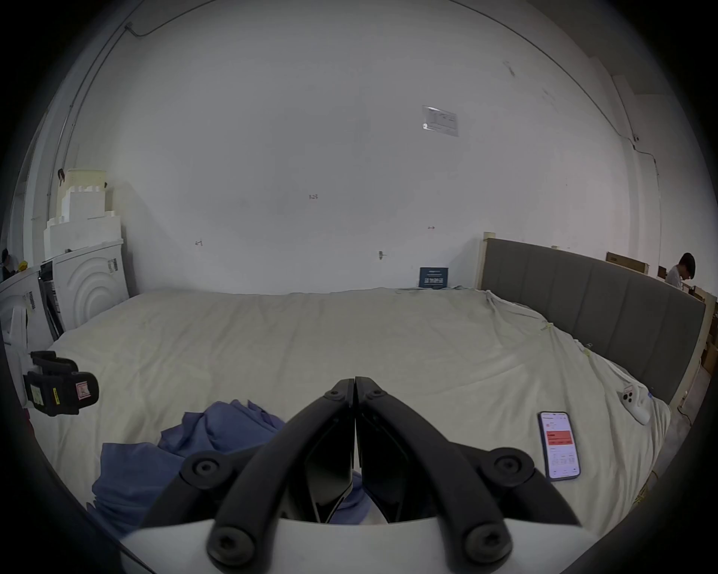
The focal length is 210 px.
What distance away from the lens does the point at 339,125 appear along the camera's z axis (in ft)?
2.791

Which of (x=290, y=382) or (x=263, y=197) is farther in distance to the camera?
(x=263, y=197)

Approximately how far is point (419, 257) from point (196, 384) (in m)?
1.075

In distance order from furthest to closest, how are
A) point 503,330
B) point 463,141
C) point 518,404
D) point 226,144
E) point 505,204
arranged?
point 505,204 > point 463,141 > point 226,144 > point 503,330 > point 518,404

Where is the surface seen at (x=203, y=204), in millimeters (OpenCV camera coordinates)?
(-809, -431, 863)

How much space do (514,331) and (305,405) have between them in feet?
2.182

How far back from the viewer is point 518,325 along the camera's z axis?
2.007 feet

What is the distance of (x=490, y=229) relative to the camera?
110.7 centimetres

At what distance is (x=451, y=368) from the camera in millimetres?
448

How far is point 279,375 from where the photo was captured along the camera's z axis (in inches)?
16.40

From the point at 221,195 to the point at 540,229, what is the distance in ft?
6.738

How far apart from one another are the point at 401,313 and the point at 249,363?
529 millimetres

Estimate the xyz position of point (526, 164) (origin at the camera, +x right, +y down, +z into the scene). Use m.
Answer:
(1.164, -0.855, 1.012)

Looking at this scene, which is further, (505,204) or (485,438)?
(505,204)

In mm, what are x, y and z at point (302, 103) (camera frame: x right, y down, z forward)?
(-287, -931, 787)

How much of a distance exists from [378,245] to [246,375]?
83.9 cm

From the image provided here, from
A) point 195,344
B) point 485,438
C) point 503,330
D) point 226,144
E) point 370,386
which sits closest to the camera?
point 370,386

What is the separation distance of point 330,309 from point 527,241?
4.576 ft

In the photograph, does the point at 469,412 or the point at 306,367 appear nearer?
the point at 469,412

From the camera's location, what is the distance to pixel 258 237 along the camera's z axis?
95.8 cm

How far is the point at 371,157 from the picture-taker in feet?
3.025

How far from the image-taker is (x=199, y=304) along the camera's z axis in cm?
76.5

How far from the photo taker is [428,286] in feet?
3.767
